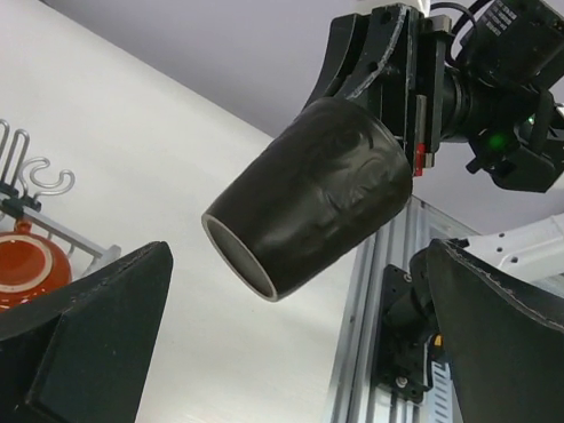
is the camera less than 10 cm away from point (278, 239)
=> No.
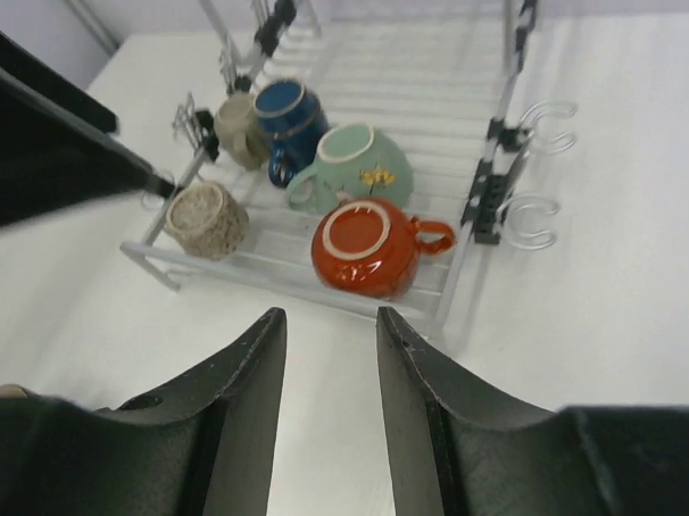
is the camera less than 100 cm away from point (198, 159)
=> Yes.
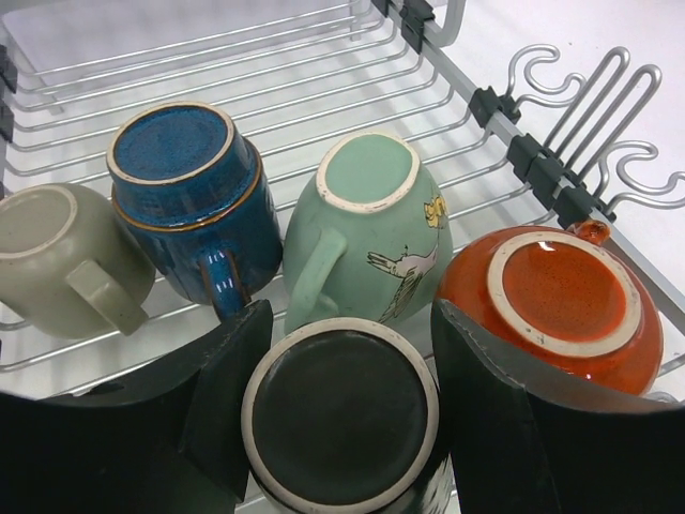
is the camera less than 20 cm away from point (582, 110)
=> No.
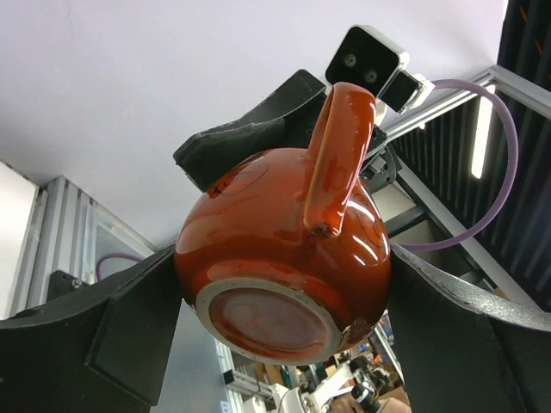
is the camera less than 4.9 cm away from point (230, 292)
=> No.
